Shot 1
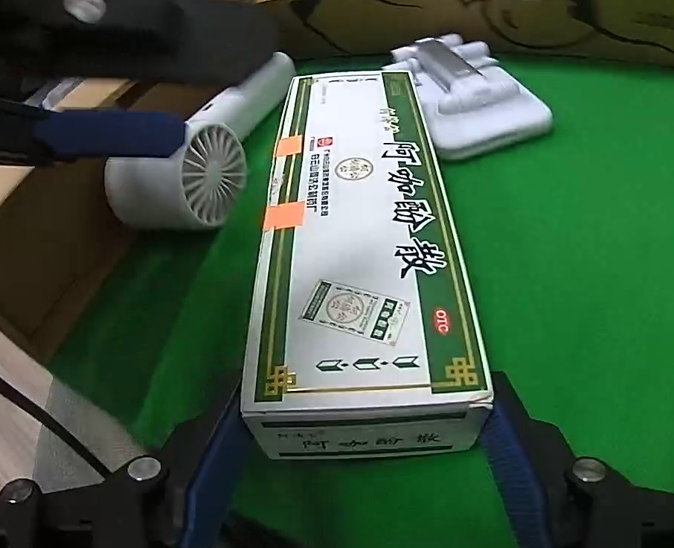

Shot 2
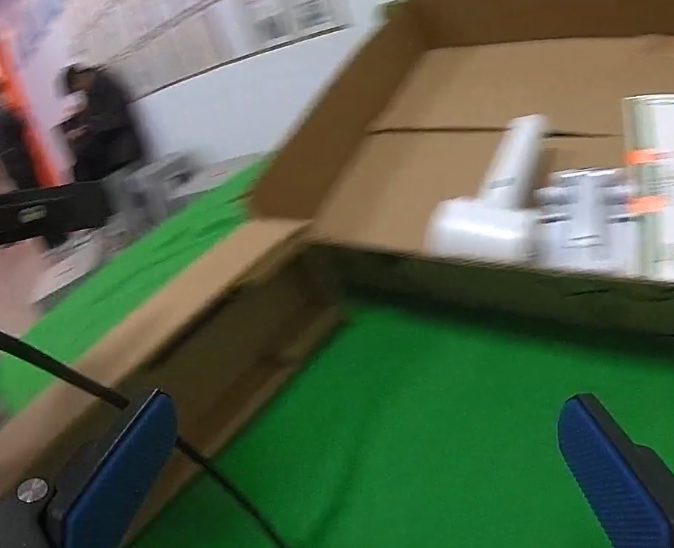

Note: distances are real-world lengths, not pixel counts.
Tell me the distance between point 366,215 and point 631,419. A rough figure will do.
about 0.25 meters
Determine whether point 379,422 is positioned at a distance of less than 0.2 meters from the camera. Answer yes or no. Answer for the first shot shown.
yes
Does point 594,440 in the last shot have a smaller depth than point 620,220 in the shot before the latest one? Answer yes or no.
yes
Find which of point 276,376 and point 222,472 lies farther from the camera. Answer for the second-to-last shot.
point 276,376
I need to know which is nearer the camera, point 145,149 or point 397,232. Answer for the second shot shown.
point 397,232
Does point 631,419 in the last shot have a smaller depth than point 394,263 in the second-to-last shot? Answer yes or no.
no
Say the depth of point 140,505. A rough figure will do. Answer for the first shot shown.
about 0.07 meters
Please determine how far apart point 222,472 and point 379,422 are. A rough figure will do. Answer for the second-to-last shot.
about 0.04 meters
